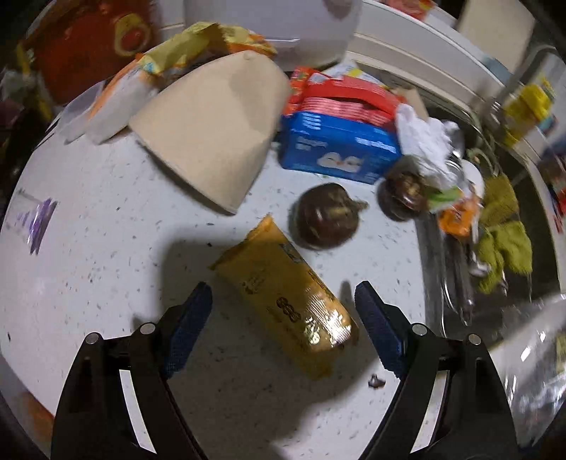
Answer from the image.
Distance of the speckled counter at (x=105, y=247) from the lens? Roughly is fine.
Somewhere near 12 cm.
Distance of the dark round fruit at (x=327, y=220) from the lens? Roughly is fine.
Somewhere near 12 cm.
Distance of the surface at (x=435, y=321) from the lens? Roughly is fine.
Somewhere near 13 cm.
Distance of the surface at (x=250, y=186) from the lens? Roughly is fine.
Somewhere near 15 cm.
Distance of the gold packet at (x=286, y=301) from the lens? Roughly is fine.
Somewhere near 11 cm.
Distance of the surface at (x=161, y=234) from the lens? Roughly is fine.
Somewhere near 13 cm.
